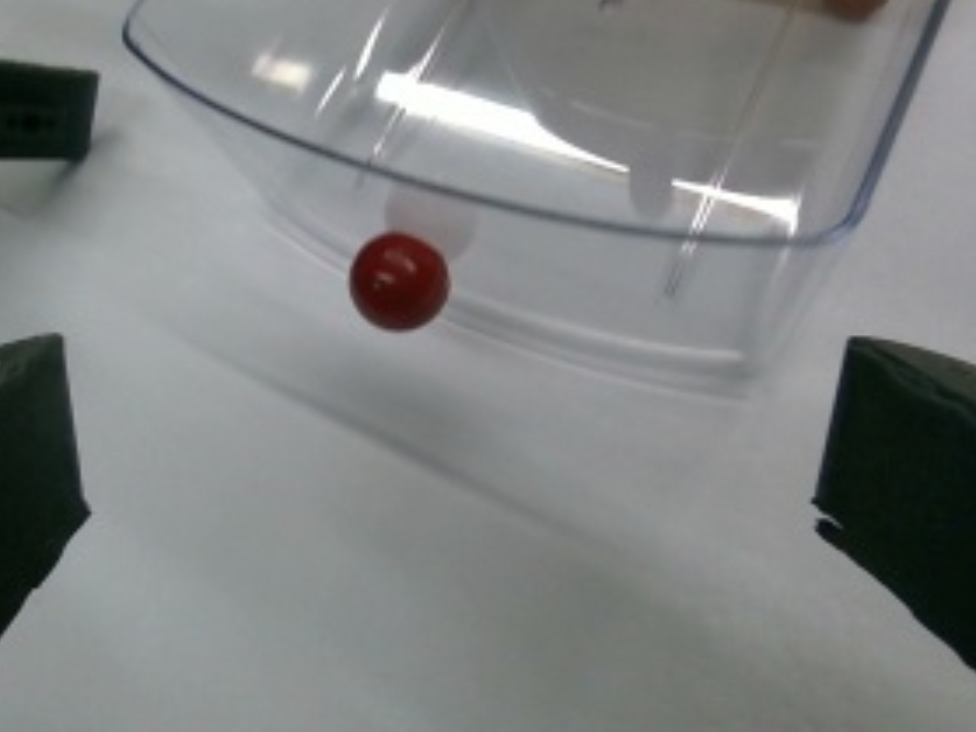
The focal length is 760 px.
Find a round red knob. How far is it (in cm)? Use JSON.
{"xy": [397, 278], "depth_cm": 12.8}
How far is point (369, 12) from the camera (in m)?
0.223
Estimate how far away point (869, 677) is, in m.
0.116
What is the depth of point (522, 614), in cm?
13.1
